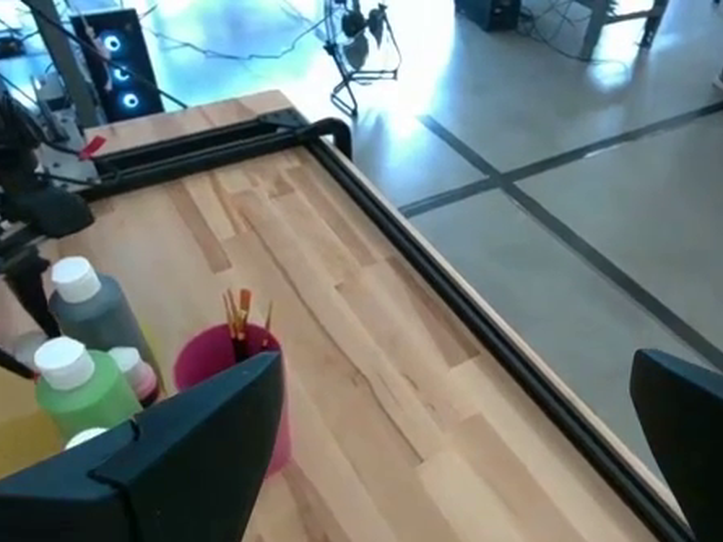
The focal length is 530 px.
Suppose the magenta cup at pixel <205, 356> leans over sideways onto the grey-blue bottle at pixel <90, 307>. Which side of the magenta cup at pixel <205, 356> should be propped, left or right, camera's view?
Left.
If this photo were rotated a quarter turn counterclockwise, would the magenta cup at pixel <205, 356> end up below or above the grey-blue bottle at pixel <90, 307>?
Above.
